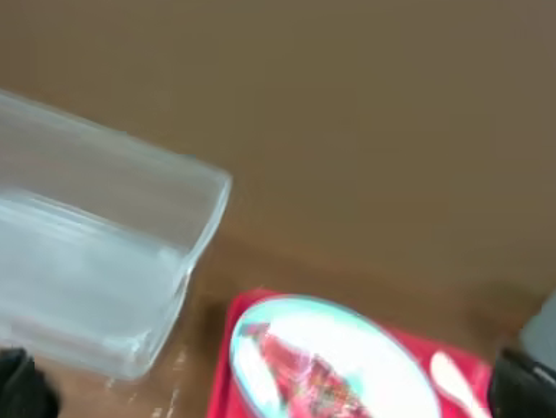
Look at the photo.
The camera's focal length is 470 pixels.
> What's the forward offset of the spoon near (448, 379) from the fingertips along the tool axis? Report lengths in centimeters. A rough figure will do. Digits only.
26
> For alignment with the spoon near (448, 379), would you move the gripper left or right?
right
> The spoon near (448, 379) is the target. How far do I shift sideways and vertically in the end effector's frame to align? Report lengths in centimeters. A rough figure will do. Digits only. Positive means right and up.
18, -28
